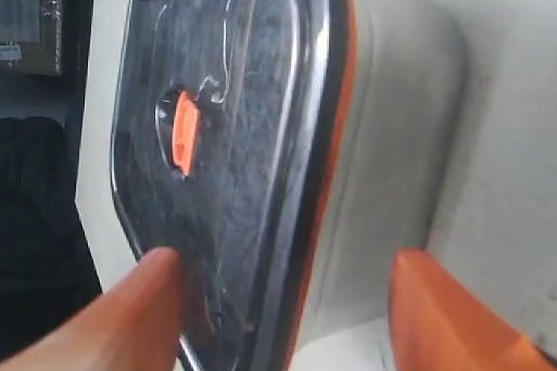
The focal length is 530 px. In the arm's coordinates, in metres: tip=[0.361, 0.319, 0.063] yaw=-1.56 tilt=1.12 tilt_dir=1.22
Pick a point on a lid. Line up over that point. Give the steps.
Lid: at (232, 73)
Going straight down, the gripper lands at: (522, 255)
Offset right in the picture ≈ -0.045 m
Offset up in the picture ≈ 0.051 m
Picture right, in the arm's axes = (cos(yaw), sin(yaw)) = (cos(-1.56), sin(-1.56)) = (0.011, -1.000)
Picture up, in the arm's axes = (-sin(yaw), cos(yaw)) = (1.000, 0.011)
Move = offset right × picture right + offset up × picture up = -0.045 × (0.011, -1.000) + 0.051 × (1.000, 0.011) = (0.051, 0.046) m
Goal = tip + move = (0.361, 0.319) + (0.051, 0.046) = (0.412, 0.365) m
Distance to move = √(0.051² + 0.046²) = 0.069 m
Lined up already (within 0.02 m)? 0.069 ≥ 0.02, so no
